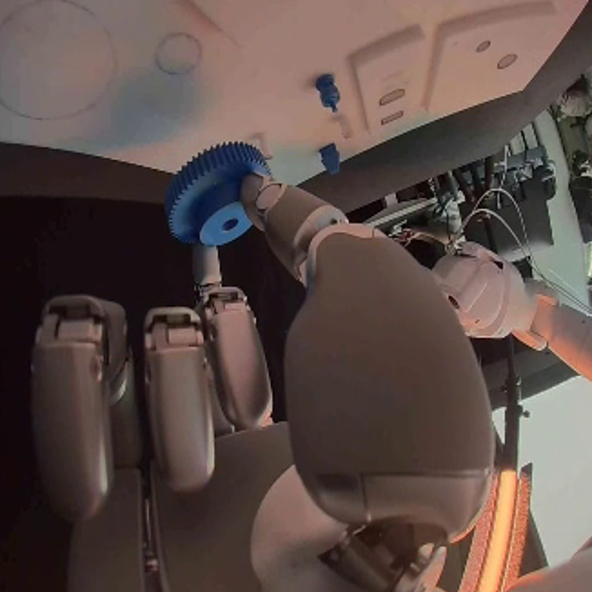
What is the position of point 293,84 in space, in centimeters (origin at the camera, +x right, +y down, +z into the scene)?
(0.0, -11.6, 14.4)

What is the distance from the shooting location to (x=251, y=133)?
0.182 meters

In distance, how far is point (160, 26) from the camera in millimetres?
71

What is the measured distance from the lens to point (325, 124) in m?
0.208

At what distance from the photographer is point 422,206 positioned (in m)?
1.469

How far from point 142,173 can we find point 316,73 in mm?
160

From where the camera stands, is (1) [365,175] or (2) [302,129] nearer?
(2) [302,129]

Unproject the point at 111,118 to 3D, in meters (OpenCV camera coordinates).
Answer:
(-0.107, -0.083, 0.102)

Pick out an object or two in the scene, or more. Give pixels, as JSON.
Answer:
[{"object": "gear", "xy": [218, 193]}]

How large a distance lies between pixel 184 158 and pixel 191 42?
101 mm

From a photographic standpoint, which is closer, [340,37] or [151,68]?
[151,68]

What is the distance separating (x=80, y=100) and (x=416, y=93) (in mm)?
255

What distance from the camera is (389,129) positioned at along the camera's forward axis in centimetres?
24.0

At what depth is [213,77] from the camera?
113 mm

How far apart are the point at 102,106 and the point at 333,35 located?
136 mm

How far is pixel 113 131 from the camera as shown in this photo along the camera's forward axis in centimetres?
11.1

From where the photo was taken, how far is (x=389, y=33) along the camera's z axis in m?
0.116

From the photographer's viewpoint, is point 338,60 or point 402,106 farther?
point 402,106
